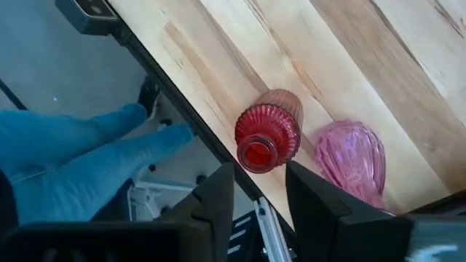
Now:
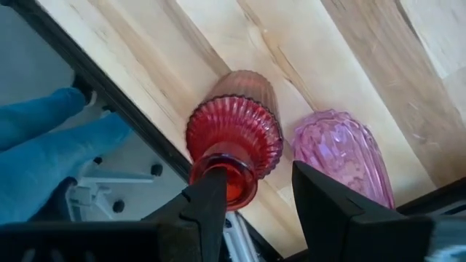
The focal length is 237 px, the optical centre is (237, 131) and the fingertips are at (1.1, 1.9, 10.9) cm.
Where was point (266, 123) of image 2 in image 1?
[288, 123]
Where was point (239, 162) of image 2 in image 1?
[269, 142]
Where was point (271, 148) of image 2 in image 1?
[292, 140]
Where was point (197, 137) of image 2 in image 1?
[242, 130]
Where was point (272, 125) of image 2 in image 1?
[292, 125]
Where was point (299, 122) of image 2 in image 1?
[322, 128]
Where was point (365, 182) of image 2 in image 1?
[369, 182]
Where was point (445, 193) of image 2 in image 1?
[458, 198]
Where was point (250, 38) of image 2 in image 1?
[284, 65]
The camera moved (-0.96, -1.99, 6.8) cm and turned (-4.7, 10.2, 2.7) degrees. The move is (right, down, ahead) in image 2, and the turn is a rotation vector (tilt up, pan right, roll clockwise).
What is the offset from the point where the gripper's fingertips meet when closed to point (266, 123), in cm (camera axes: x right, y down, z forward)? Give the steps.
In image 1: (288, 123)
Lens distortion: small
Without the rotation = (288, 123) rotated by (4.7, -10.2, -2.7) degrees = (244, 102)
Disparity in x = 244 - 266 = -22 px
Pixels from centre = 244 - 237 = 7 px
Depth = (focal length × move right - pixels from centre × move ahead) / disparity = (237 × (-0.96) - 7 × 6.8) / (-22) = (-227.52 - 47.6) / (-22) = -275.12 / (-22) = 12.5 cm
Right of the camera = (x - centre x) × depth / focal length = (266 - 237) × 12.5 / 237 = 1.5 cm
Down from the camera = (y - centre y) × depth / focal length = (123 - 131) × 12.5 / 237 = -0.4 cm
Offset = (right, down, depth) - fingertips = (1.5, -0.4, 12.5) - (1.1, 1.9, 10.9) = (0.4, -2.3, 1.6) cm
Between the fingers? no
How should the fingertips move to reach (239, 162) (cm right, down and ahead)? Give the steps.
In image 1: (269, 142)
Lens distortion: small
Without the rotation = (269, 142) rotated by (4.7, -10.2, -2.7) degrees = (227, 122)
Disparity in y = 122 - 162 = -40 px
Pixels from centre = 122 - 131 = -9 px
Depth = (focal length × move down - pixels from centre × move ahead) / disparity = (237 × (-1.99) - (-9) × 6.8) / (-40) = (-471.63 - (-61.2)) / (-40) = -410.43 / (-40) = 10.3 cm
Right of the camera = (x - centre x) × depth / focal length = (239 - 237) × 10.3 / 237 = 0.1 cm
Down from the camera = (y - centre y) × depth / focal length = (162 - 131) × 10.3 / 237 = 1.3 cm
Offset = (right, down, depth) - fingertips = (0.1, 1.3, 10.3) - (1.1, 1.9, 10.9) = (-1.0, -0.6, -0.6) cm
Between the fingers? yes
